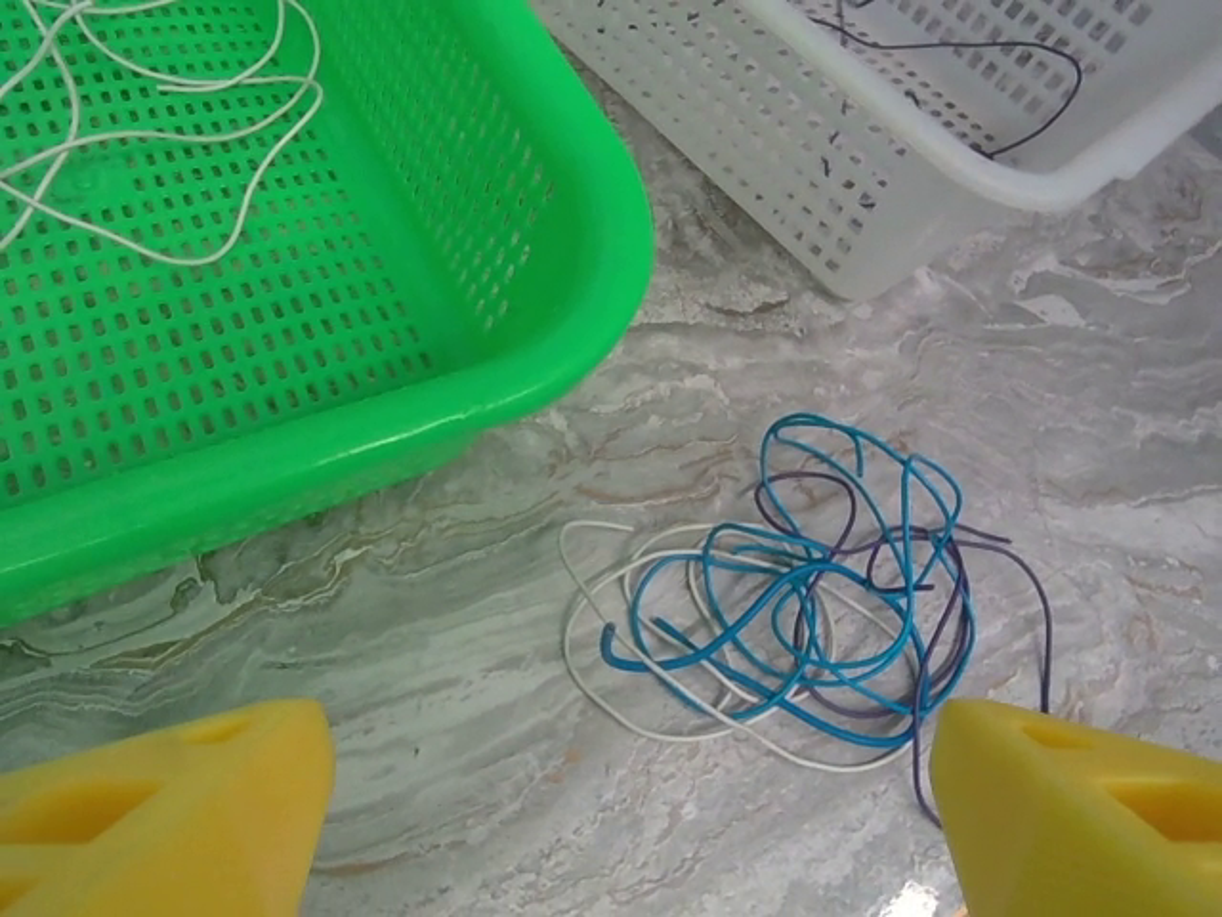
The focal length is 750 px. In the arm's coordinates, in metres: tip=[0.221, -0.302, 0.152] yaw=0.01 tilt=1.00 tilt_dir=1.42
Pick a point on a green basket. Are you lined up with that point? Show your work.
Green basket: at (476, 411)
Spot straight below the gripper: (516, 829)
Gap right in the image ≈ -0.023 m
Gap up in the image ≈ 0.070 m
Image right, in the arm's axes = (cos(yaw), sin(yaw)) = (cos(0.01), sin(0.01)) = (1.000, 0.010)
Image up, in the arm's axes = (-sin(yaw), cos(yaw)) = (-0.010, 1.000)
Move = gap right · image right + gap up · image up = -0.023 · (1.000, 0.010) + 0.070 · (-0.010, 1.000) = (-0.024, 0.070) m
Target = tip + move = (0.221, -0.302) + (-0.024, 0.070) = (0.197, -0.232) m
Length of the move = √((-0.024)² + 0.070²) = 0.074 m
Lined up (within 0.02 m)? 0.074 ≥ 0.02, so no
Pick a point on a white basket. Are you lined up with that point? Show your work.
White basket: at (898, 170)
Spot straight below the gripper: (516, 829)
Gap right in the image ≈ 0.104 m
Gap up in the image ≈ 0.193 m
Image right, in the arm's axes = (cos(yaw), sin(yaw)) = (cos(0.01), sin(0.01)) = (1.000, 0.010)
Image up, in the arm's axes = (-sin(yaw), cos(yaw)) = (-0.010, 1.000)
Move = gap right · image right + gap up · image up = 0.104 · (1.000, 0.010) + 0.193 · (-0.010, 1.000) = (0.102, 0.194) m
Target = tip + move = (0.221, -0.302) + (0.102, 0.194) = (0.323, -0.108) m
Length of the move = √(0.102² + 0.194²) = 0.219 m
Lined up (within 0.02 m)? 0.219 ≥ 0.02, so no
